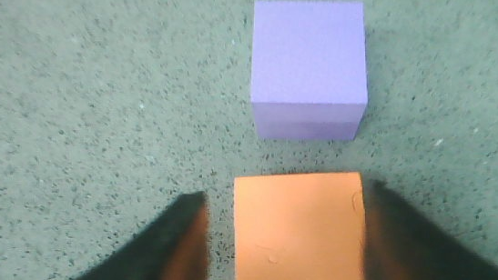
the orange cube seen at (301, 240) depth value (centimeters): 20.9
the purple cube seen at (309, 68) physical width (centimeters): 6.1
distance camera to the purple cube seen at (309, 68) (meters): 0.237
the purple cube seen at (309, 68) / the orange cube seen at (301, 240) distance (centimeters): 8.8
